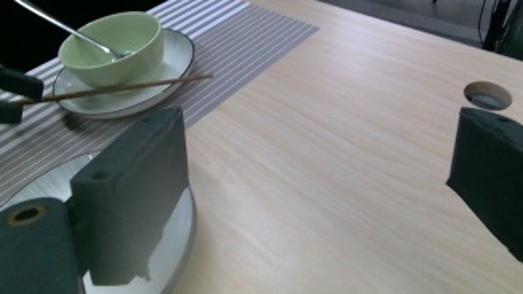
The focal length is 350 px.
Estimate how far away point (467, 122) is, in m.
0.090
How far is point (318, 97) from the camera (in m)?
0.418
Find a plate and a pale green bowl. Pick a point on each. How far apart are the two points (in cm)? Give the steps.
Plate: at (114, 105), depth ≈ 43.2 cm
Pale green bowl: at (129, 31), depth ≈ 47.1 cm
Gap in the image plane ≈ 10.0 cm
Depth gap = 47.1 − 43.2 = 3.9 cm
Distance = √(gap in the image plane² + depth gap²) = √(10.0² + 3.9²) = 10.7 cm
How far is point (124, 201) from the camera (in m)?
0.066
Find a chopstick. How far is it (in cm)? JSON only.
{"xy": [53, 98], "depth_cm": 40.1}
